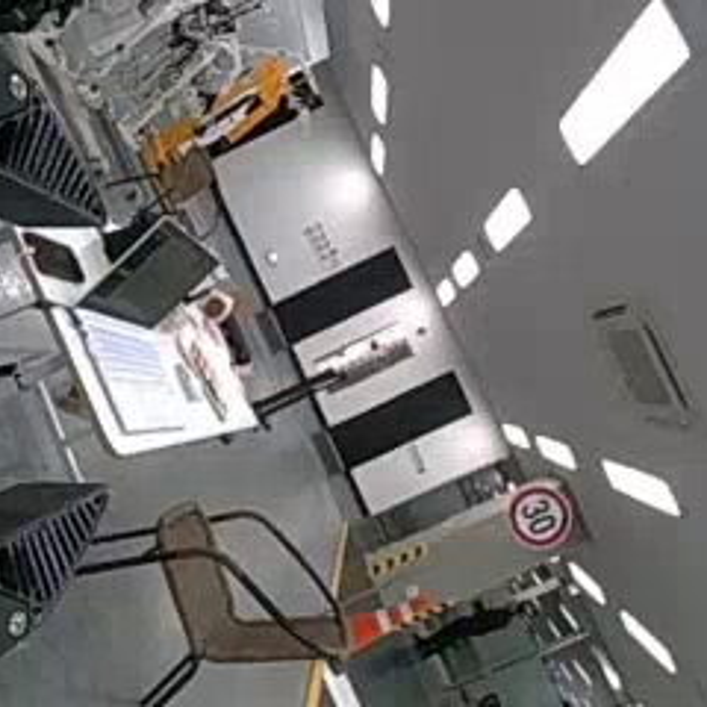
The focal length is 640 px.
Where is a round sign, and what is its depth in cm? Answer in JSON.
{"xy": [540, 516], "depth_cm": 457.4}
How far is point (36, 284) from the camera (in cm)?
104.3
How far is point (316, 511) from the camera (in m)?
7.010
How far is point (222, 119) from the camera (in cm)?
610.2
